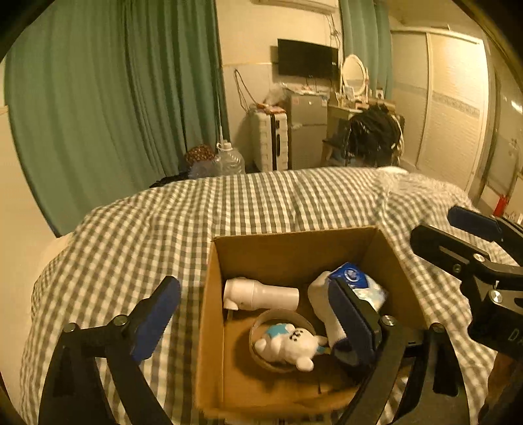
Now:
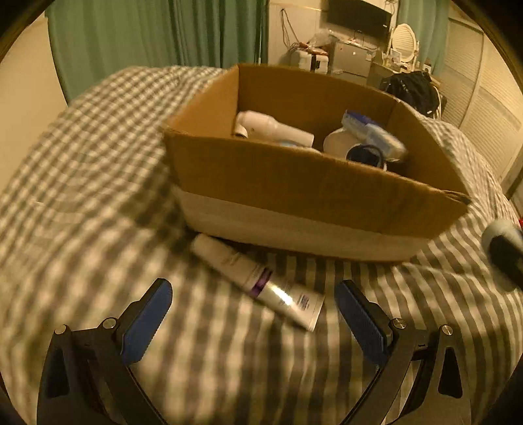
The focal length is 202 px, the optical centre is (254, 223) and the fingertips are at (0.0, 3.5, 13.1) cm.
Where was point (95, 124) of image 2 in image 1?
[83, 292]
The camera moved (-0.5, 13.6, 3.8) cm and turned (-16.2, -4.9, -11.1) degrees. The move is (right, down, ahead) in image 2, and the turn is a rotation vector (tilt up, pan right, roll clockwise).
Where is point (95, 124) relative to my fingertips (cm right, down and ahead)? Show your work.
In image 1: (83, 292)
Lens distortion: too large to triangulate
Depth by eye: about 16.4 cm
Right of the camera: about -19.2 cm
Down from the camera: about -12.0 cm
Offset = (right, down, depth) - fingertips = (-19.2, -12.0, 16.4) - (0.0, 3.5, 13.1) = (-19.2, -15.5, 3.3) cm
Would closing now pinch that exact spot? no
